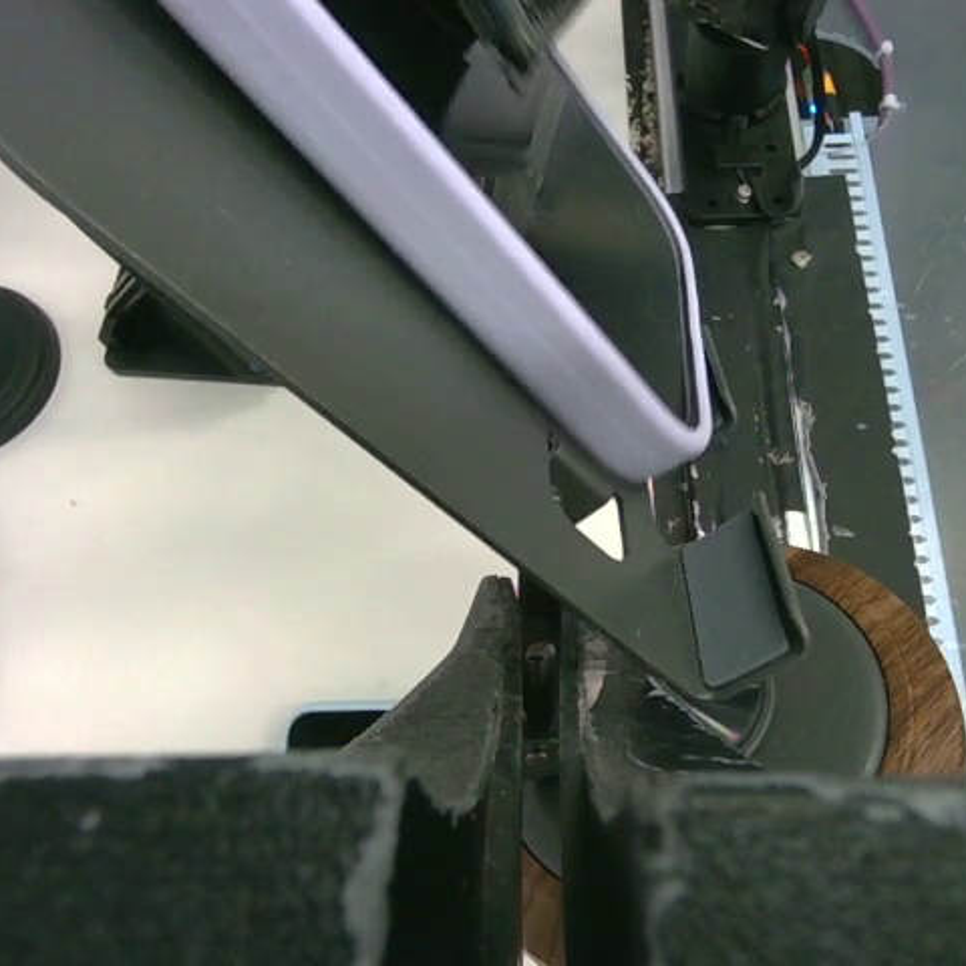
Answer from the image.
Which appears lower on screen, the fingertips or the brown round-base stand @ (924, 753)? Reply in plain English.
The brown round-base stand @ (924, 753) is lower in the photo.

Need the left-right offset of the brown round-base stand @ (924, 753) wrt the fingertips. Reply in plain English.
For the brown round-base stand @ (924, 753): 0.061 m right.

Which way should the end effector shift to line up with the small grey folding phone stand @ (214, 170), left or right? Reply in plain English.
The small grey folding phone stand @ (214, 170)? left.

